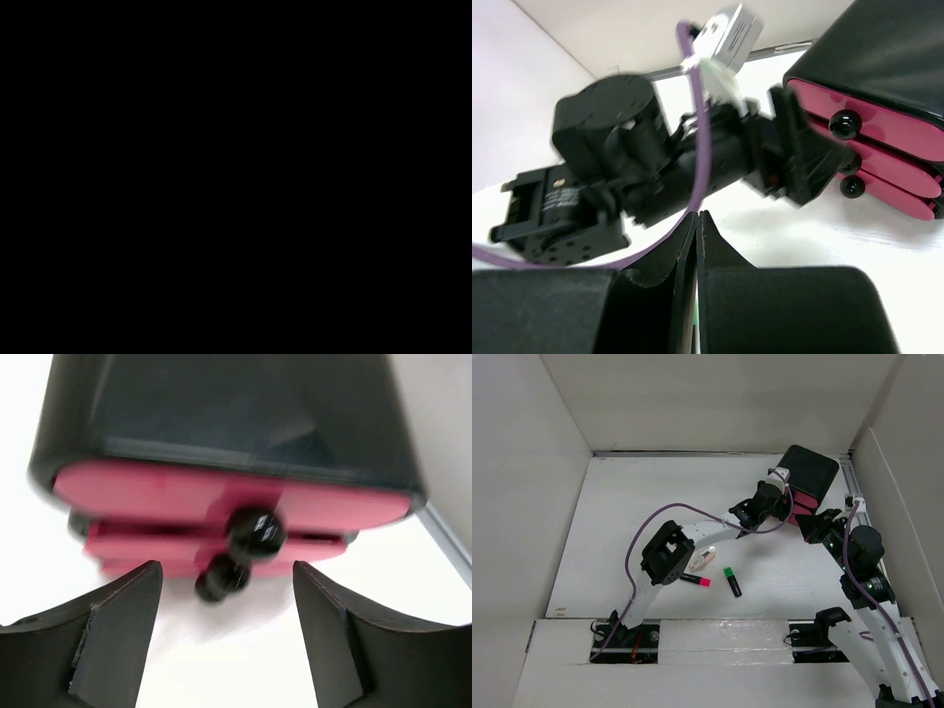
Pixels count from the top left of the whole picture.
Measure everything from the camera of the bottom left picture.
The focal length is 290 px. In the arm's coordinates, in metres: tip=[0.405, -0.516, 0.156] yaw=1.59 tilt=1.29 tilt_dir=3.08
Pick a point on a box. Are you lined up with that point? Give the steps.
Box: at (221, 413)
Going straight down, the gripper lands at: (226, 566)
Error right in the picture ≈ -0.015 m
Error up in the picture ≈ 0.049 m
Picture right, in the arm's axes = (cos(yaw), sin(yaw)) = (cos(1.59), sin(1.59)) = (-0.019, 1.000)
Picture up, in the arm's axes = (-sin(yaw), cos(yaw)) = (-1.000, -0.019)
Move = error right * picture right + error up * picture up = -0.015 * (-0.019, 1.000) + 0.049 * (-1.000, -0.019) = (-0.049, -0.016) m
Target = tip + move = (0.405, -0.516) + (-0.049, -0.016) = (0.356, -0.532) m
Distance to move = sqrt((-0.049)^2 + (-0.016)^2) = 0.052 m
Lined up (within 0.02 m)? 0.052 >= 0.02, so no
